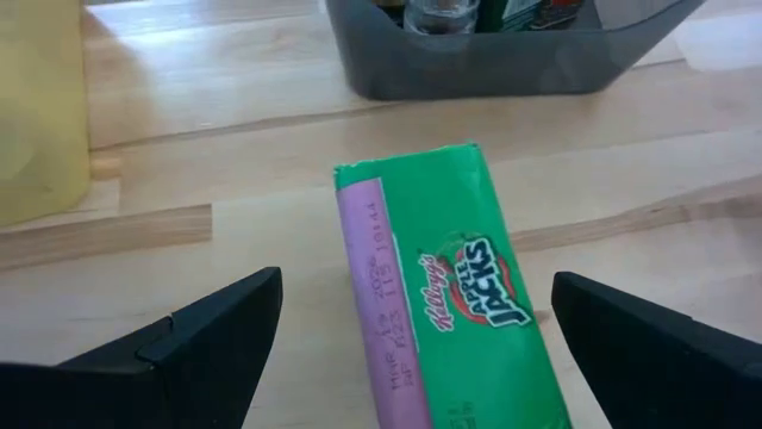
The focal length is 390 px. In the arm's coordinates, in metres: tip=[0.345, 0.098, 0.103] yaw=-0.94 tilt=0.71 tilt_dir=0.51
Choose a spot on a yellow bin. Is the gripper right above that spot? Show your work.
Yellow bin: pixel (43, 117)
Spot straight below the gripper: (420, 285)
Offset right in the picture: about -0.183 m
Offset up in the picture: about 0.099 m
Picture right, in the arm's axes = (cos(yaw), sin(yaw)) = (cos(-0.94), sin(-0.94)) = (0.590, -0.808)
Picture up, in the arm's axes = (-sin(yaw), cos(yaw)) = (0.808, 0.590)
Move = offset right * picture right + offset up * picture up = -0.183 * (0.590, -0.808) + 0.099 * (0.808, 0.590) = (-0.028, 0.206) m
Goal = tip + move = (0.345, 0.098) + (-0.028, 0.206) = (0.317, 0.304) m
Length of the move = sqrt((-0.028)^2 + 0.206^2) = 0.208 m
Lined up (within 0.02 m)? 0.208 >= 0.02, so no
